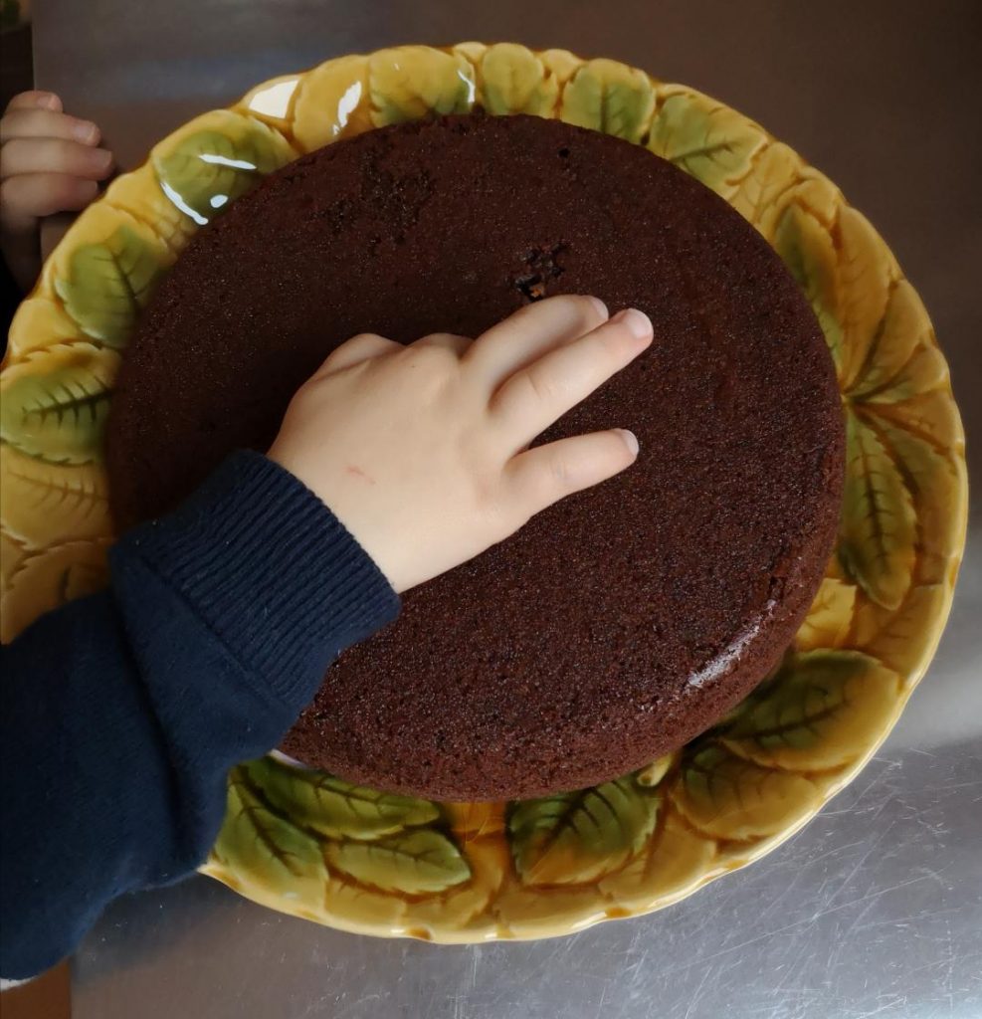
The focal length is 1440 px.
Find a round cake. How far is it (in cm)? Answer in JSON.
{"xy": [586, 563], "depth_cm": 42.9}
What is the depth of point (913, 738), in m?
0.520
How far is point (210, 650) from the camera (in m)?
0.390
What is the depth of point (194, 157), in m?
0.489
